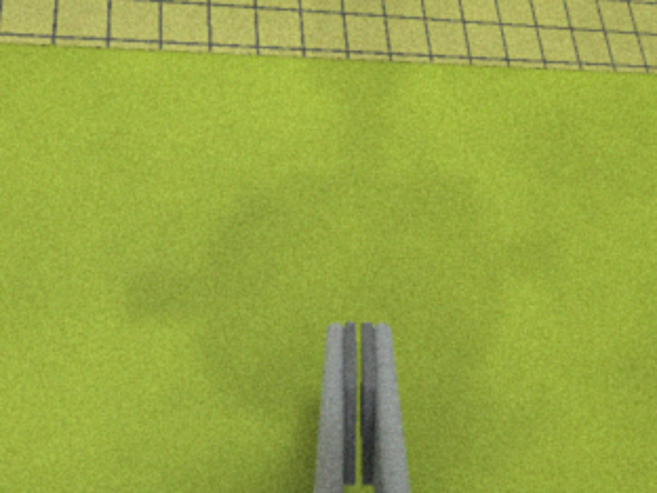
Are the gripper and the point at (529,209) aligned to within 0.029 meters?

No.

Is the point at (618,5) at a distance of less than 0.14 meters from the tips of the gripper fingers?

No.

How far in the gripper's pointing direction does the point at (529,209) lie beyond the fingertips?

About 0.094 meters.

